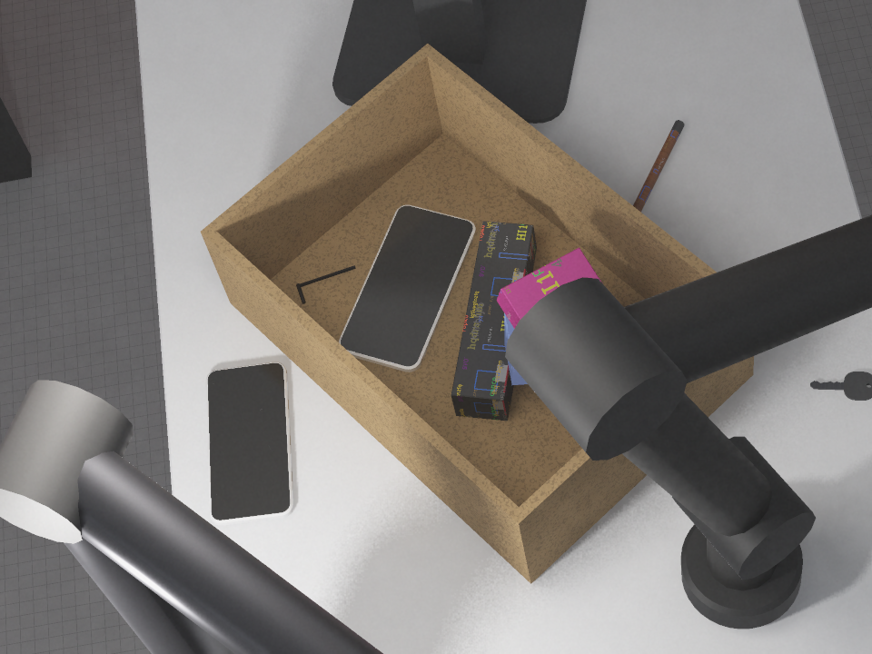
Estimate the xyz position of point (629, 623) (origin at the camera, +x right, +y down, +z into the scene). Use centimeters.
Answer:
(15.3, 23.4, 157.1)

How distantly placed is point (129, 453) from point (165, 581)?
5.588ft

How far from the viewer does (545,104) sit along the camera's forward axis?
71.38 inches

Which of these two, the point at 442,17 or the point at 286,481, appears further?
the point at 442,17

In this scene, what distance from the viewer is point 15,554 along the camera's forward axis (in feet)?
8.885

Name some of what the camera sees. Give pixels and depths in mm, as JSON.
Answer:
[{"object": "pen", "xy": [658, 164], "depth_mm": 1767}, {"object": "hex key", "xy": [320, 279], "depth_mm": 1755}]

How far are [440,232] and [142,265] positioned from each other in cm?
123.4

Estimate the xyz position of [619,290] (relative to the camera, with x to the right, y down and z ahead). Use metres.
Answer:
(0.157, -0.032, 1.717)

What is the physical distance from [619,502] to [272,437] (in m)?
0.297

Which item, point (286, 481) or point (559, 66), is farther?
point (559, 66)

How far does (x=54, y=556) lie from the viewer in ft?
8.858

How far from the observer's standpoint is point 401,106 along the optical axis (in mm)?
1740

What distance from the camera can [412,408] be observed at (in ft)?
5.527

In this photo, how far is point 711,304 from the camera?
1164mm

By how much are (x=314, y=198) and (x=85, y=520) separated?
681 millimetres

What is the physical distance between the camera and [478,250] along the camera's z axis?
1.707m

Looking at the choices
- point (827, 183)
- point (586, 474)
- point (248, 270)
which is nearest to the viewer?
point (586, 474)

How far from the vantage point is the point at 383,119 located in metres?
1.732
